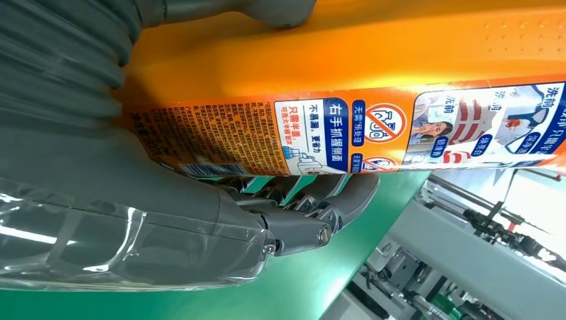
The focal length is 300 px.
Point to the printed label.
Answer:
[413,131]

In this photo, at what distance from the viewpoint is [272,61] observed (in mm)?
111

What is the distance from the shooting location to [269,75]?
0.11 metres
